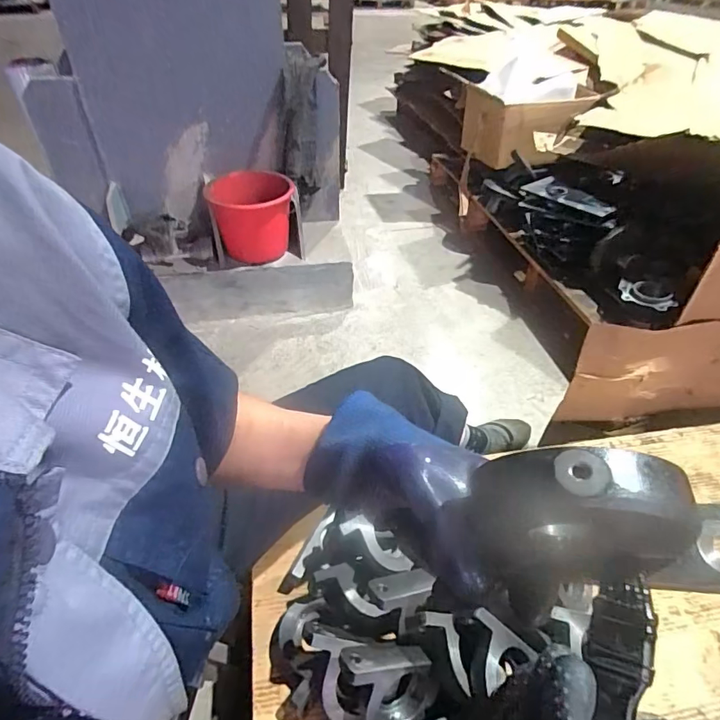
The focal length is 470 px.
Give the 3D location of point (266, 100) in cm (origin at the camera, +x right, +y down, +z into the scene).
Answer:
(-23.5, -65.0, 118.5)

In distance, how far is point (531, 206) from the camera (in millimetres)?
1304

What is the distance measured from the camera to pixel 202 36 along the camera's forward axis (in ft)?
3.629

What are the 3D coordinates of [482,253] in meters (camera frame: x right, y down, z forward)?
(0.416, -0.361, 1.610)

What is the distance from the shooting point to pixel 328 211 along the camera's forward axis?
1.445 metres

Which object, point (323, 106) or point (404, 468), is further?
point (323, 106)

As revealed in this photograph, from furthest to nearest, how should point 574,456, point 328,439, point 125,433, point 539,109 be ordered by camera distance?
1. point 539,109
2. point 328,439
3. point 125,433
4. point 574,456

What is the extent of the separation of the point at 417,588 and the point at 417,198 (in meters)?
1.762

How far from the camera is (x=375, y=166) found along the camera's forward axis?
226.6 centimetres

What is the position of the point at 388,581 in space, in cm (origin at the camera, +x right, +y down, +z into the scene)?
(3.4, 26.1, 55.6)

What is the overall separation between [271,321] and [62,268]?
1.157 metres

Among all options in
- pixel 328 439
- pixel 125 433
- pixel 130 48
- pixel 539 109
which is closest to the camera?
pixel 125 433

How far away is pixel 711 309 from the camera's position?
80.7cm

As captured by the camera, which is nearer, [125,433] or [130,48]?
[125,433]

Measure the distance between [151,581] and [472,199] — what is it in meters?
1.651

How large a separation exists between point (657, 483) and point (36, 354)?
0.247m

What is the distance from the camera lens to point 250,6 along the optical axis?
41.04 inches

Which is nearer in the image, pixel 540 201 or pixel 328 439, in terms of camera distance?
pixel 328 439

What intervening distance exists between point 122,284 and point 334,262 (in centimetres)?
110.3

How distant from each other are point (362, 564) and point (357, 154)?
2.133 meters

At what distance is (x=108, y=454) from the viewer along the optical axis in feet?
0.681

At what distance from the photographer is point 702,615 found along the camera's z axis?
2.110ft

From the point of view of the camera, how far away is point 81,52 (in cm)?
111.8
